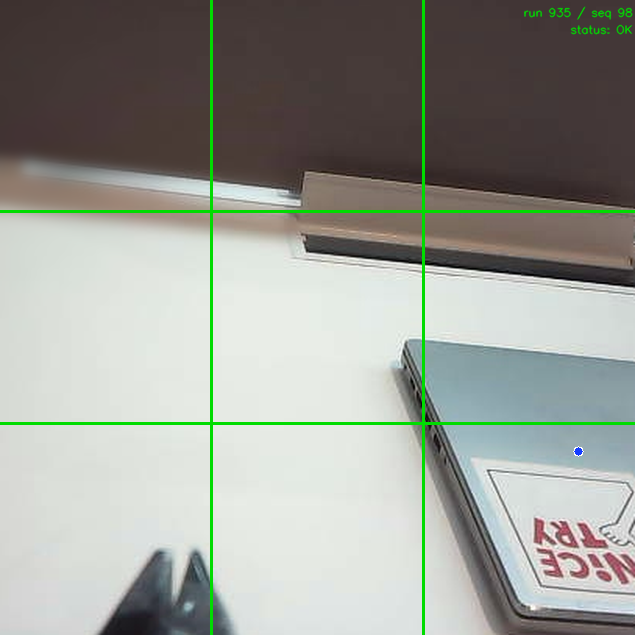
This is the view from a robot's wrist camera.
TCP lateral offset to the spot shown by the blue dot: right 19.3 cm
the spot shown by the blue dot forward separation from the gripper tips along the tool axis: 24.5 cm
